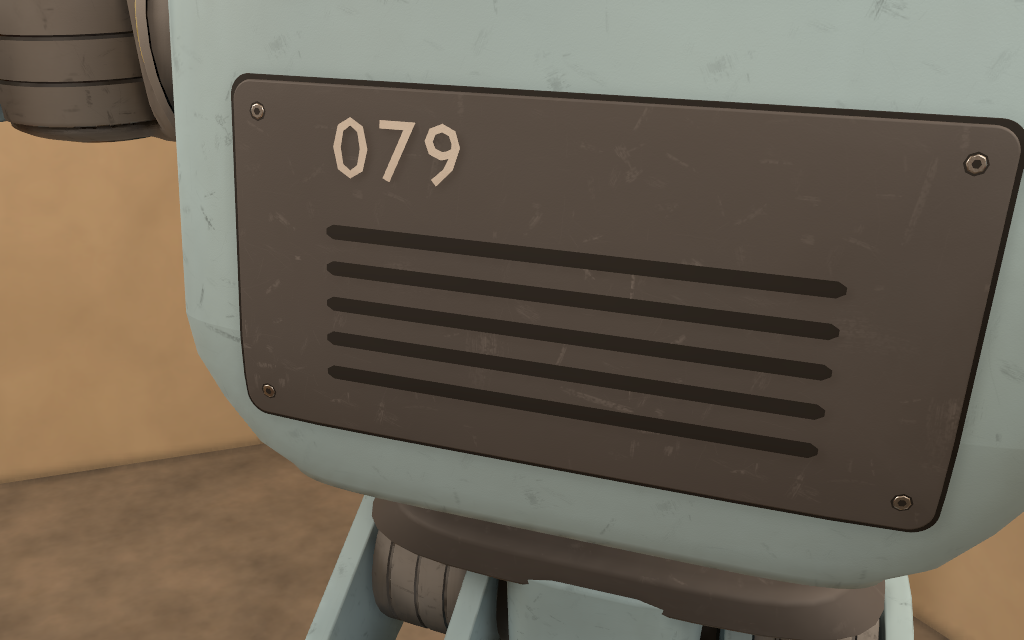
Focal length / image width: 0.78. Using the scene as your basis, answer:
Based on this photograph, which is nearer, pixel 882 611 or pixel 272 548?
pixel 882 611

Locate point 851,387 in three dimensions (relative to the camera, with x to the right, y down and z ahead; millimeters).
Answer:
(120, 24, 283)

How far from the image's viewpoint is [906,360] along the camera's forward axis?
10.84 inches

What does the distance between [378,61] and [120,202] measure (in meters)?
2.07

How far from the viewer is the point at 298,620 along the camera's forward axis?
1688mm

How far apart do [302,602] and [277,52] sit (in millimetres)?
1643

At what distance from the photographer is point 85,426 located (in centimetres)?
222.3

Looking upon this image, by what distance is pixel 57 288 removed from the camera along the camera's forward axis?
6.882ft

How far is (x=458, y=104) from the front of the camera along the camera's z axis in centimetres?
29.7

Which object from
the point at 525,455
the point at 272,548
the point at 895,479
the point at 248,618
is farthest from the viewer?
the point at 272,548

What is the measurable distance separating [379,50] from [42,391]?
2225 millimetres

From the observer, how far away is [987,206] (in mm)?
257

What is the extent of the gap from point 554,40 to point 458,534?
1.213 feet

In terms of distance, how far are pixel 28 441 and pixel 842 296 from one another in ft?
7.83

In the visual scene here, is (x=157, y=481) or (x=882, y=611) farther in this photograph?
(x=157, y=481)

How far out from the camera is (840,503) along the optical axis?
297mm

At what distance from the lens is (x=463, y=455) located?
1.126 ft

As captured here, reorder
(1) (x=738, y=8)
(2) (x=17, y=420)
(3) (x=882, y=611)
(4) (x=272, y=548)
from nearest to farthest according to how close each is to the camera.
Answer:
1. (1) (x=738, y=8)
2. (3) (x=882, y=611)
3. (4) (x=272, y=548)
4. (2) (x=17, y=420)

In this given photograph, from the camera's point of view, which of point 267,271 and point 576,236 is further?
point 267,271

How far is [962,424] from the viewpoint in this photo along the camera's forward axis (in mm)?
279

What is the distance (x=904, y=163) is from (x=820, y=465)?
0.11m

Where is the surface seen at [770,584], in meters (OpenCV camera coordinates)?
(0.164, 0.168, 0.508)

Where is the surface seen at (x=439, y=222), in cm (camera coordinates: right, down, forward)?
(-2.8, -3.8, 31.1)
